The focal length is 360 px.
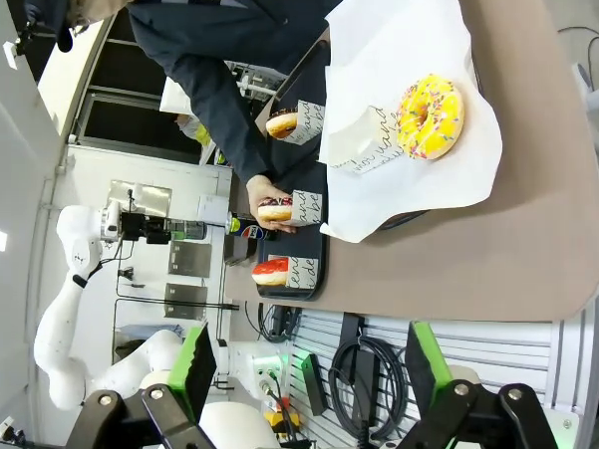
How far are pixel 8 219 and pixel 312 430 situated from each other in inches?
110.87

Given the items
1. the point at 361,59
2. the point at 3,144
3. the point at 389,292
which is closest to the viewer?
the point at 389,292

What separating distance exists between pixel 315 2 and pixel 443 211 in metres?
0.614

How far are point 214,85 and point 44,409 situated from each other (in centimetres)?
365.7

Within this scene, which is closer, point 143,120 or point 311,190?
point 311,190

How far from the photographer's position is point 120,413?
0.269 ft

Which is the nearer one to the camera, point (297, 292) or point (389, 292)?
point (389, 292)

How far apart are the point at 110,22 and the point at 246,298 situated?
406.4 centimetres

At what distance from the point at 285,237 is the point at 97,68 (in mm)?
3874

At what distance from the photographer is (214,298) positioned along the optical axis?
3.524 meters

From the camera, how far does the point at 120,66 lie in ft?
11.353

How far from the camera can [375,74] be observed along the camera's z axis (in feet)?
1.496

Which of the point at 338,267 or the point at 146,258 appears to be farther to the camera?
the point at 146,258

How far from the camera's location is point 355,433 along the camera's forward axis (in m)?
0.643

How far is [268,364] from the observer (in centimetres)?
100.8

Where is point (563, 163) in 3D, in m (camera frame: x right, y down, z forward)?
(0.214, -0.050, 0.235)

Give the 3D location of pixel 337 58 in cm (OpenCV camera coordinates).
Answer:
(6.3, -27.9, 55.9)

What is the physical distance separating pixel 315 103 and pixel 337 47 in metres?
0.152

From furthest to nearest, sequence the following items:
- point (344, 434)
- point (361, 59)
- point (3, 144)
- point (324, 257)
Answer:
point (3, 144), point (344, 434), point (324, 257), point (361, 59)

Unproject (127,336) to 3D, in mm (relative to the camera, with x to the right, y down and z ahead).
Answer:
(-1663, 1084, 3094)

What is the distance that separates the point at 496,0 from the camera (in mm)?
297

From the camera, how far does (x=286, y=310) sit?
3.324 ft

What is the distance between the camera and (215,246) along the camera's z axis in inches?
141.89
